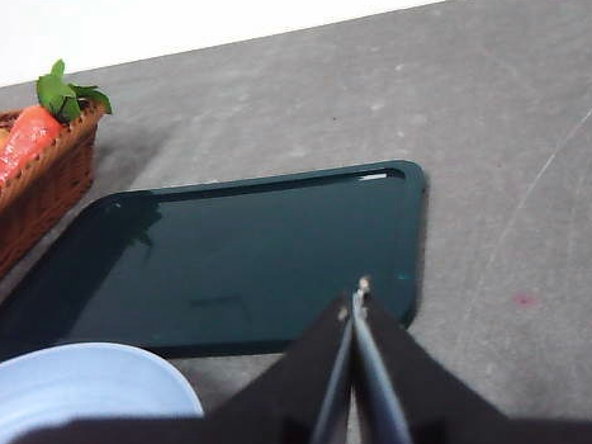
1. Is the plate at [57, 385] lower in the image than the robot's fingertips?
Yes
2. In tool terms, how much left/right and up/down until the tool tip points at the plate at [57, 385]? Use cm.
Left 15.4 centimetres, down 12.7 centimetres
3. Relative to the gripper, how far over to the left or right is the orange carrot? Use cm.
Left 25.0 centimetres
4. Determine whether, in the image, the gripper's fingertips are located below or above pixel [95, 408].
Above
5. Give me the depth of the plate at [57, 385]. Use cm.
Roughly 29.8 centimetres
